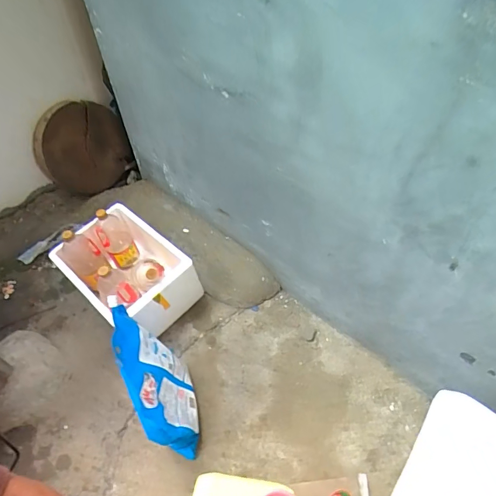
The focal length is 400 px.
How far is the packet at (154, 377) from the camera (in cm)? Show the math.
Edges: (114, 295), (178, 453)
Physical span ≈ 48.3 cm
Span in pixels = sqrt((178 - 114)^2 + (453 - 295)^2) = 170 px
Distance = focal length * physical span / span in pixels = 400 * 48.3 / 170 = 113.6 cm
